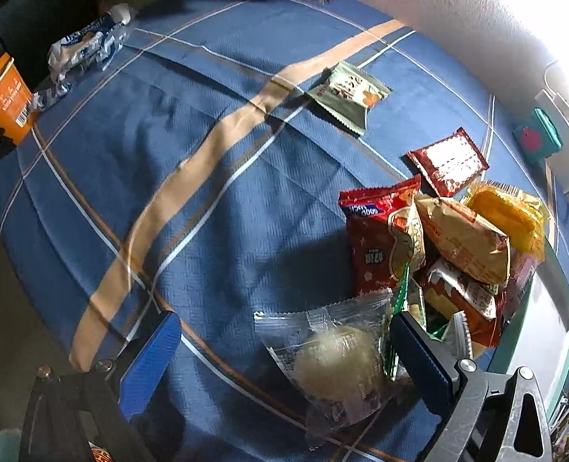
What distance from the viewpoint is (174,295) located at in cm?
15.2

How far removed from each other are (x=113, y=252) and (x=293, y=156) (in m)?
0.16

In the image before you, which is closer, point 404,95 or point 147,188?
point 147,188

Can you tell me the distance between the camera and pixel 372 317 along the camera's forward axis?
131mm

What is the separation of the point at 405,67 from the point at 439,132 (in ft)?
0.39

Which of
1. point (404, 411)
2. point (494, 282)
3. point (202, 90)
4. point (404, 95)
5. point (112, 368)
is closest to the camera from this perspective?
point (112, 368)

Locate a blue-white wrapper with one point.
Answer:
(83, 47)

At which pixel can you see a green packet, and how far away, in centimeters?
(348,97), 19.5 centimeters

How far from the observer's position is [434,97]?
9.68 inches

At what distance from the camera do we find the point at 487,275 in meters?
0.13

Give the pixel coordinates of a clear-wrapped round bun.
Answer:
(336, 360)

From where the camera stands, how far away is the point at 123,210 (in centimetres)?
16.4

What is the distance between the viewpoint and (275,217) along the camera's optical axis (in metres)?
0.18

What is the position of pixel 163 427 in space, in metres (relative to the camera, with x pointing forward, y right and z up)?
(0.122, -0.090, -0.144)

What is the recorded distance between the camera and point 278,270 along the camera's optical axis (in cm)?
16.6

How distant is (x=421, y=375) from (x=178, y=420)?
0.529 feet

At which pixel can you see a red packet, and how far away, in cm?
(448,161), 20.7 cm

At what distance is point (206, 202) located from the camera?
0.17m

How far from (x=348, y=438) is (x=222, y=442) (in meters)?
0.10

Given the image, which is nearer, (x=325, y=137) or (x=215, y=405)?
(x=215, y=405)

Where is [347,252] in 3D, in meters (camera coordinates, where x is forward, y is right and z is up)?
(0.175, 0.046, -0.016)
